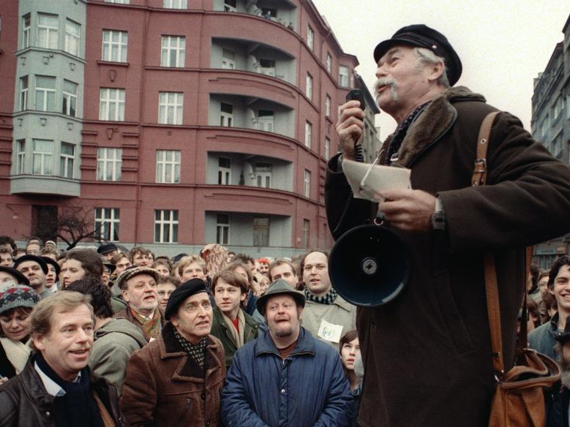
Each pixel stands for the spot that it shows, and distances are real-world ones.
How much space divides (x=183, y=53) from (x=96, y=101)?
5292 mm

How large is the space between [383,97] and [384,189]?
579mm

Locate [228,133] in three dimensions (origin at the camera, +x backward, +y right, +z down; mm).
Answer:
(-26813, -3081, -4391)

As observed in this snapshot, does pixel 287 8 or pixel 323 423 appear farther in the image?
pixel 287 8

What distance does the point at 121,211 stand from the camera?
2604 centimetres

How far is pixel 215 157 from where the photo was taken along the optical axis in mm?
27594

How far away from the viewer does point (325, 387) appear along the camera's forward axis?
4.06 meters

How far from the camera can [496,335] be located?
1482mm

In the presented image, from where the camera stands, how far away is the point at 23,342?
4349mm

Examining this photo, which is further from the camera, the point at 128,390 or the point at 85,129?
the point at 85,129

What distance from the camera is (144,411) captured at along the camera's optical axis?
148 inches

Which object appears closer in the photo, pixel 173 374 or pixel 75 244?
pixel 173 374

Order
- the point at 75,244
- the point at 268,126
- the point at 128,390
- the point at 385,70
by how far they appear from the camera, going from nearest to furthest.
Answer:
the point at 385,70, the point at 128,390, the point at 75,244, the point at 268,126

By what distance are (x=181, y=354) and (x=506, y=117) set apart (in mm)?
3290

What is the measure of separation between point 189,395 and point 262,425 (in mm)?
628

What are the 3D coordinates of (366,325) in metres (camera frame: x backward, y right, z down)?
(-1.80, 0.30, 0.41)

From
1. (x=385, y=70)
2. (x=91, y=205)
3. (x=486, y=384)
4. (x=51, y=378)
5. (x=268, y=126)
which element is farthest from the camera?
(x=268, y=126)

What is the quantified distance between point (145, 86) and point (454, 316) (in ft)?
88.9

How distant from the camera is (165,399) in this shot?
387 cm

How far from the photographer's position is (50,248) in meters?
9.76

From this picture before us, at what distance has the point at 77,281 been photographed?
480 centimetres

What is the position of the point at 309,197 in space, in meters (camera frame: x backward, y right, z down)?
(-33.25, 1.70, -1.07)

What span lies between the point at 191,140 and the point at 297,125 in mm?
7305
